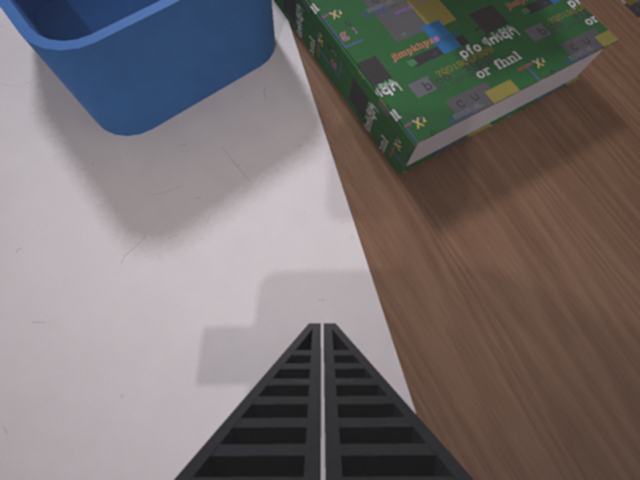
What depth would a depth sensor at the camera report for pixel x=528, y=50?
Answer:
Roughly 17.9 cm.
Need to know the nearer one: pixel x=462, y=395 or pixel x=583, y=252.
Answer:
Pixel x=462, y=395.
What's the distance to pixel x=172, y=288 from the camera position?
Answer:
Roughly 16.2 cm.
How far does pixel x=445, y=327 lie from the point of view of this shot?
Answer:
Roughly 16.4 cm.
